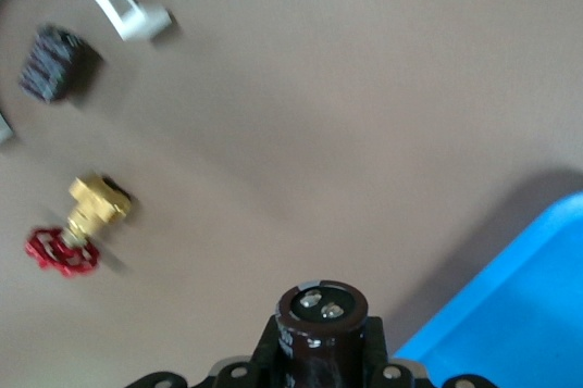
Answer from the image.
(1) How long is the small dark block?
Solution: 5 cm
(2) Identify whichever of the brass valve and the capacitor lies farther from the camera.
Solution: the brass valve
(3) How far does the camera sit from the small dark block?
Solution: 28 cm
